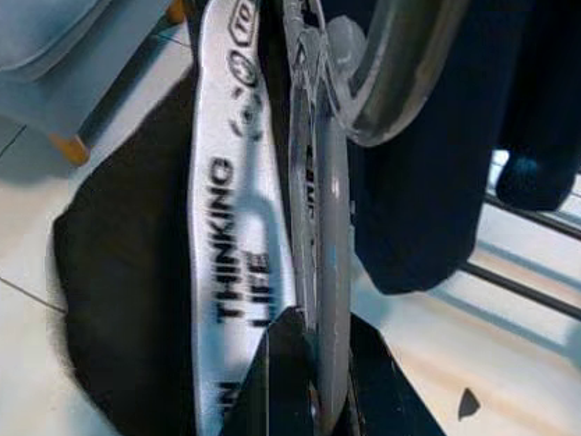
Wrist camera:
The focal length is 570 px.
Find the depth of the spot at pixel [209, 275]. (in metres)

Roughly 0.133 m.

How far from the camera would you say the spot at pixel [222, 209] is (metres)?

Roughly 0.142 m.

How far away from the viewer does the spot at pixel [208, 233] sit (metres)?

Roughly 0.139 m.

